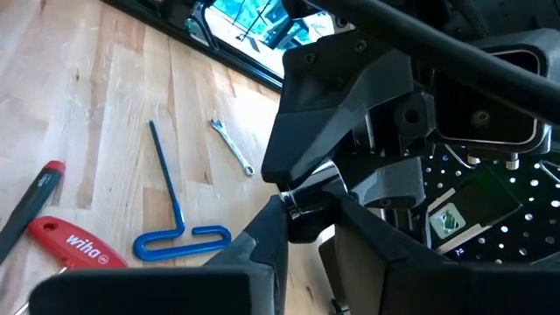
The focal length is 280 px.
**What is the direct line distance between the small wrench located at [231, 145] and the red-handled screwdriver located at [66, 243]?**
257 millimetres

**I'd like the distance from the camera to the red-handled screwdriver located at [66, 243].**
203 millimetres

**how far apart the point at [194, 59] and the point at [319, 224]**
525 millimetres

